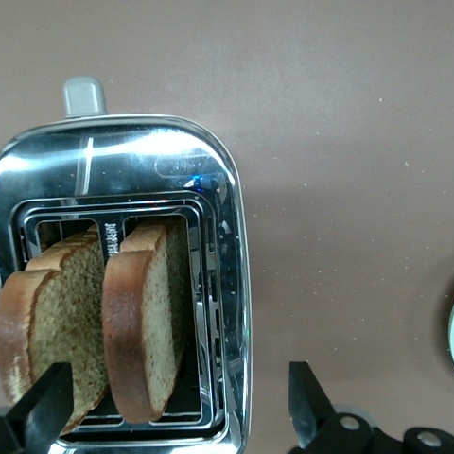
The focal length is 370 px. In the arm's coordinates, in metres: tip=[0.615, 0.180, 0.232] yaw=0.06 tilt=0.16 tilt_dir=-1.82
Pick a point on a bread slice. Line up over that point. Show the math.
Bread slice: at (147, 302)
Where the gripper would land: (193, 310)
Gap right in the image ≈ -0.020 m
Gap up in the image ≈ 0.021 m
Image right, in the arm's axes = (cos(yaw), sin(yaw)) = (cos(0.06), sin(0.06)) = (0.998, 0.060)
Image up, in the arm's axes = (-sin(yaw), cos(yaw)) = (-0.060, 0.998)
Move = gap right × image right + gap up × image up = -0.020 × (0.998, 0.060) + 0.021 × (-0.060, 0.998) = (-0.021, 0.020) m
New position = tip + move = (0.615, 0.180) + (-0.021, 0.020) = (0.594, 0.200) m
Length of the move = √((-0.021)² + 0.020²) = 0.029 m
Lined up before the move (within 0.02 m)? 0.029 ≥ 0.02, so no
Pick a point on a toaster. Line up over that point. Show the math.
Toaster: at (100, 169)
Where the gripper would land: (193, 310)
Gap right in the image ≈ -0.048 m
Gap up in the image ≈ 0.085 m
Image right, in the arm's axes = (cos(yaw), sin(yaw)) = (cos(0.06), sin(0.06)) = (0.998, 0.060)
Image up, in the arm's axes = (-sin(yaw), cos(yaw)) = (-0.060, 0.998)
Move = gap right × image right + gap up × image up = -0.048 × (0.998, 0.060) + 0.085 × (-0.060, 0.998) = (-0.053, 0.082) m
New position = tip + move = (0.615, 0.180) + (-0.053, 0.082) = (0.562, 0.262) m
Length of the move = √((-0.053)² + 0.082²) = 0.098 m
Lined up before the move (within 0.02 m)? 0.098 ≥ 0.02, so no
